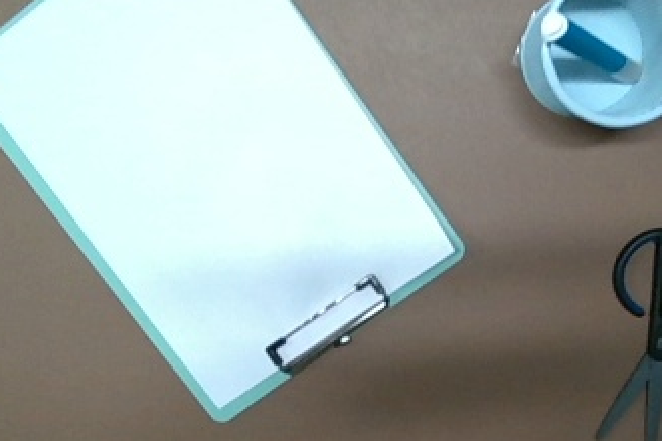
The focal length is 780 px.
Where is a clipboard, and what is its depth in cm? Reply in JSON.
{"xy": [163, 97], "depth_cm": 52.9}
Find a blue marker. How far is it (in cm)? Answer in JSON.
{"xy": [562, 31], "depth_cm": 40.3}
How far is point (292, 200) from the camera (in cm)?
53.8
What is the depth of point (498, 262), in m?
0.54
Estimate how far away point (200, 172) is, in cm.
53.7
